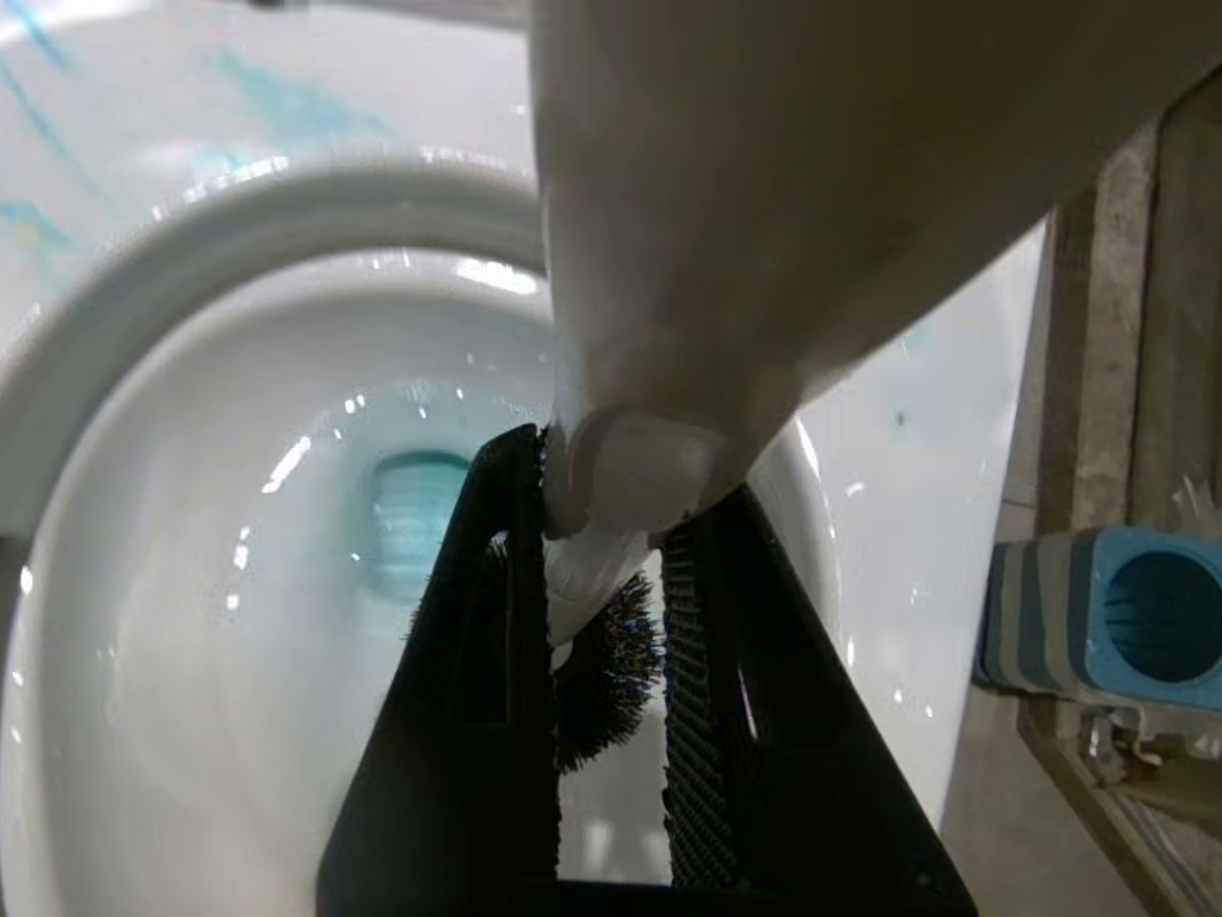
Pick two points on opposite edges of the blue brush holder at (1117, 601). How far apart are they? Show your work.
Actual size ≈ 10.2 cm
Endpoints: (1111, 698), (1122, 527)
Apparent size = √((1122 − 1111)² + (698 − 527)²) = 171 px
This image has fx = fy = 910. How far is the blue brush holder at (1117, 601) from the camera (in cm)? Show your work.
Distance = focal length × actual size / apparent size = 910 × 10.2 / 171 = 54.3 cm
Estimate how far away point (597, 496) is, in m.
0.101
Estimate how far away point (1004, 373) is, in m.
0.298
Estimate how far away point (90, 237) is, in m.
0.287
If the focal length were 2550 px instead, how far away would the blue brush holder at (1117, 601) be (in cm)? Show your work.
Distance = focal length × actual size / apparent size = 2550 × 10.2 / 171 = 152.1 cm
